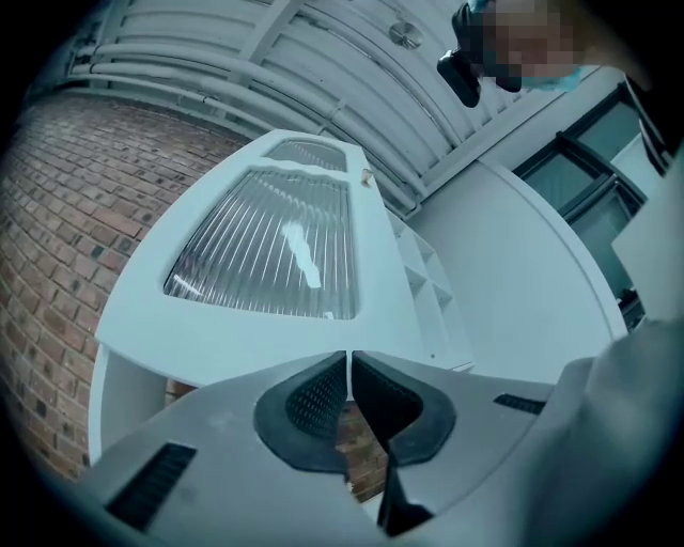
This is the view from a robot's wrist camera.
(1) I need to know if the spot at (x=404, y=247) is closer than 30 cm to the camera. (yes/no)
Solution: no
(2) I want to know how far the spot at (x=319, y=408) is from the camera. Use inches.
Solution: 2.8
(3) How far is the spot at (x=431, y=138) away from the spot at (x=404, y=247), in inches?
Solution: 52.7
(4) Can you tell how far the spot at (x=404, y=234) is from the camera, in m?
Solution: 0.756
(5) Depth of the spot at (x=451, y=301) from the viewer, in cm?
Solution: 71.5
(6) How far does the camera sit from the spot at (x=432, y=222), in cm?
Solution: 136.1
